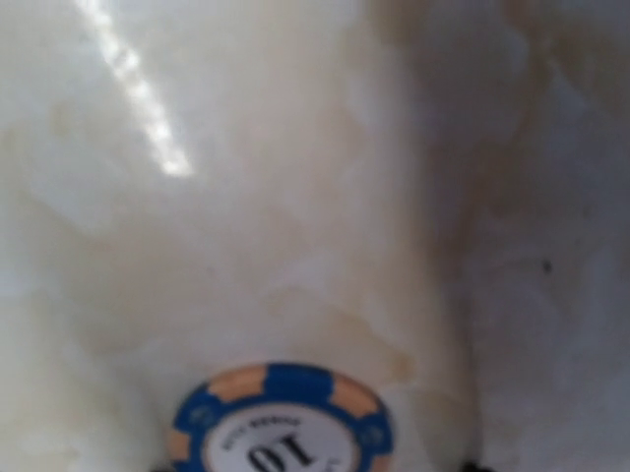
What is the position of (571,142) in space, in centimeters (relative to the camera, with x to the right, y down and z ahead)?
(3.6, -1.3, 6.3)

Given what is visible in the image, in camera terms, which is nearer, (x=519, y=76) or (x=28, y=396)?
(x=519, y=76)

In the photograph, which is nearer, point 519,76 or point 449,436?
point 519,76

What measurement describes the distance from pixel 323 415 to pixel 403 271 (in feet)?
0.10

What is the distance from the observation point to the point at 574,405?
8.6cm

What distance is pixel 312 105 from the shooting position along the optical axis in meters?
0.06

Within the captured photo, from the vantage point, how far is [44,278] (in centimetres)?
7.0

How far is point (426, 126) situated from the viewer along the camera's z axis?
0.06 metres

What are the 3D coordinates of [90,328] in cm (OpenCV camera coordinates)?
(-3.5, 1.5, 7.5)

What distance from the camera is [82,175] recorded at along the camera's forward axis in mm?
64

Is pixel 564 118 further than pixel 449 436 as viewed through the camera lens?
No

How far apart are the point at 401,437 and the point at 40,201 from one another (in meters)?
0.07

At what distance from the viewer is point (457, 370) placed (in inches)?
3.16

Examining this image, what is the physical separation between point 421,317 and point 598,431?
0.05m

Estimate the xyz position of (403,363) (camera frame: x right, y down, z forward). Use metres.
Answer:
(0.015, 0.020, 0.079)

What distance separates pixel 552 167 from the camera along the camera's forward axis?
65 mm

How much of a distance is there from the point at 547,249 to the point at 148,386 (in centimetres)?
6.7

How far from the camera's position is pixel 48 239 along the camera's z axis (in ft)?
0.22

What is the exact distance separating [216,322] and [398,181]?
34 millimetres

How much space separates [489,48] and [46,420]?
95 millimetres

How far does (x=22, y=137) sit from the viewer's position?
0.06 m
